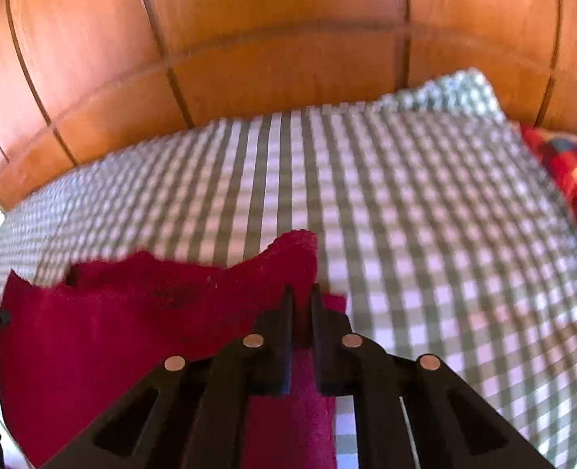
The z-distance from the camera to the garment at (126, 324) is 15.8 centimeters.
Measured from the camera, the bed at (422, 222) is 21.7 centimeters away.
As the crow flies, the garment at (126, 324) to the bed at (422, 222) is 27.6 centimeters.
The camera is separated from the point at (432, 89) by 32.4 centimeters.
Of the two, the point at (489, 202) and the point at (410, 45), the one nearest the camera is the point at (489, 202).
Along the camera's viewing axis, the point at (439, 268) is 18.7 centimeters out.
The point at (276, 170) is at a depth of 28.8 centimeters.
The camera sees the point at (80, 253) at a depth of 26.6 centimeters.
